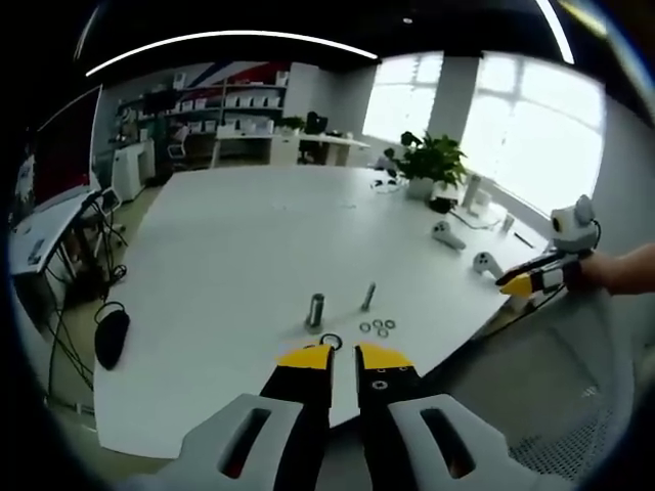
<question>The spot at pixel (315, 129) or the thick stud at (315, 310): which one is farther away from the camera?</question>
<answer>The spot at pixel (315, 129), by depth.</answer>
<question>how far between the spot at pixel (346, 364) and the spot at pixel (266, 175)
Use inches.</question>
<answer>Straight line: 35.9 inches.</answer>
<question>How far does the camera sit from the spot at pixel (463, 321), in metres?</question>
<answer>Looks like 0.382 metres.</answer>
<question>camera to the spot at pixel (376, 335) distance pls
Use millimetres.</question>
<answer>Looks like 333 millimetres.</answer>
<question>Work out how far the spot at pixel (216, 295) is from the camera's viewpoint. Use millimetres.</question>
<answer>Somewhere near 331 millimetres.</answer>
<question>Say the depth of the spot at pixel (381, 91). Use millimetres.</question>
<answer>About 3414 millimetres.</answer>
